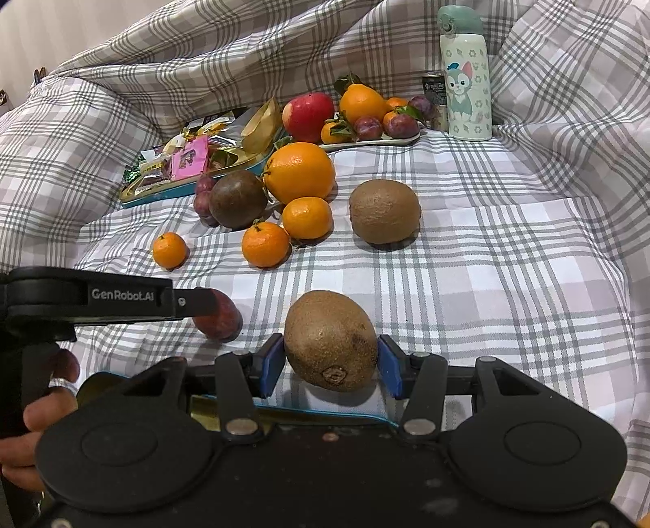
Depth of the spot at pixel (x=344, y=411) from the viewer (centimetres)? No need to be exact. ~17cm
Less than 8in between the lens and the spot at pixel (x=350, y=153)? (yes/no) No
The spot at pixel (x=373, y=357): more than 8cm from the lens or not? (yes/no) Yes
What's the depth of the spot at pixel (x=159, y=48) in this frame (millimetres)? ~385mm
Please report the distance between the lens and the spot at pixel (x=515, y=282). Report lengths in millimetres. ~202mm
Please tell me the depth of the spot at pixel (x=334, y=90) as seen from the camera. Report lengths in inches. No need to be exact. ~18in
